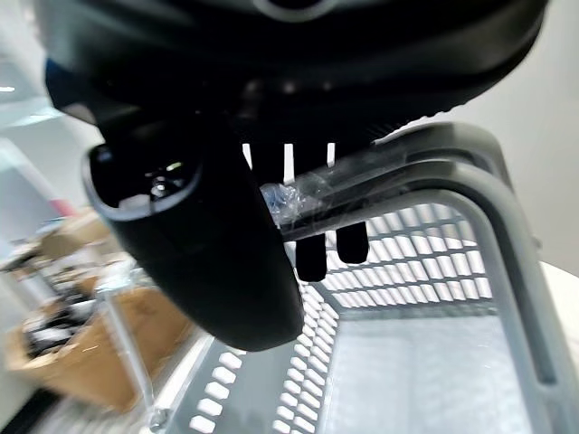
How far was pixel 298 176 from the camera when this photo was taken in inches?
3.57

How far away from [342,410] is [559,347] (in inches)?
12.06

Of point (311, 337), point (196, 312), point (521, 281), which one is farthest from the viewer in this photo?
point (311, 337)

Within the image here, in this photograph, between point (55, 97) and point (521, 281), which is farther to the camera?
point (521, 281)

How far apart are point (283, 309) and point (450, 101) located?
6.7cm

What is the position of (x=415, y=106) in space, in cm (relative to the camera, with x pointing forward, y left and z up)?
(6.1, -2.9, 2.7)

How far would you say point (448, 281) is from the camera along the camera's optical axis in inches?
12.32

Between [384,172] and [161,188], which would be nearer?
[161,188]

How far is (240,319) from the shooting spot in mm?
75

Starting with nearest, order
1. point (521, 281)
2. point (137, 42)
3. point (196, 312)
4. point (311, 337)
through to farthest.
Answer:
point (137, 42)
point (196, 312)
point (521, 281)
point (311, 337)

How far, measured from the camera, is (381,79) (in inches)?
2.13

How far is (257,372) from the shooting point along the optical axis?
0.275 meters

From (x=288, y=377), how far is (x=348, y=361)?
0.104 metres

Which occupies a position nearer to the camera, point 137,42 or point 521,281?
point 137,42

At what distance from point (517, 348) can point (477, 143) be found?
0.265 ft

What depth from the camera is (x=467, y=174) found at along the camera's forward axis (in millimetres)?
89

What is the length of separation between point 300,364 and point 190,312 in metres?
0.286

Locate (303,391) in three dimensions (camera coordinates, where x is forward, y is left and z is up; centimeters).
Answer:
(31.2, -1.7, -19.2)

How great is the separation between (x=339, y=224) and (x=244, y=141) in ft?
0.131

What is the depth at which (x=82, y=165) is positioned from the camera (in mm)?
62

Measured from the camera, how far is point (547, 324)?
9.6cm

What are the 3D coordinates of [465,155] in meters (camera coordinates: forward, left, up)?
(0.087, -0.057, 0.022)

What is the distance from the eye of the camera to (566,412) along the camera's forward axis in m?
0.098
